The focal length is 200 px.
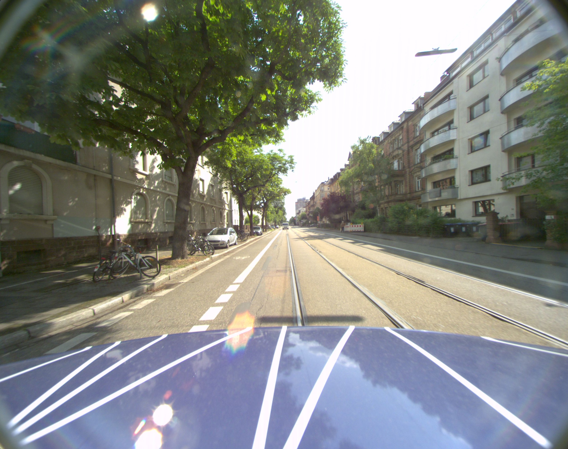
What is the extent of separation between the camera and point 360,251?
35.7 ft

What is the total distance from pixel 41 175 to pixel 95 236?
10.0 feet

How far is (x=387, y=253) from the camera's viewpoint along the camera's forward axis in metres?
10.0

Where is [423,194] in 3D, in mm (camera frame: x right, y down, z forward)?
(16184, -3728, 23356)

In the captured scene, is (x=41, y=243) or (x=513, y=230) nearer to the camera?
(x=41, y=243)

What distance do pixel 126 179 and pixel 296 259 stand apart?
10.5m

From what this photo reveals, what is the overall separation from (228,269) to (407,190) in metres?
28.7

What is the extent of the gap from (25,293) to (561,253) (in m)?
18.2

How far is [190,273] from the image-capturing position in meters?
7.50

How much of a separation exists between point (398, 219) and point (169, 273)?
68.7 feet

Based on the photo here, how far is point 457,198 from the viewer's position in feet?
63.5

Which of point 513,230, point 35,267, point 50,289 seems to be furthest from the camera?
point 513,230

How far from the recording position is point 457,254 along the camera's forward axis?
30.8 ft

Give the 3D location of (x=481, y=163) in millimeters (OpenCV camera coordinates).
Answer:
(16804, -5361, 17023)

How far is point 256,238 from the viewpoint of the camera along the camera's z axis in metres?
24.3

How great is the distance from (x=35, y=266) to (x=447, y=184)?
3323cm

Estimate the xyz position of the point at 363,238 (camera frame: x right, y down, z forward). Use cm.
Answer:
(757, 116, 1933)

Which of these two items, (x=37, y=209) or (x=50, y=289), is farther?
(x=37, y=209)

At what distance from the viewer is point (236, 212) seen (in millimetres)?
59333

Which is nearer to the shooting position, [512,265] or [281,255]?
[512,265]

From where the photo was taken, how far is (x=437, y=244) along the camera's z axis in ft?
42.1

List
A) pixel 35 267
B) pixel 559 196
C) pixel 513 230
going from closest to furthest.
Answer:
1. pixel 35 267
2. pixel 559 196
3. pixel 513 230

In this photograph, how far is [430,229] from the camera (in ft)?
52.6
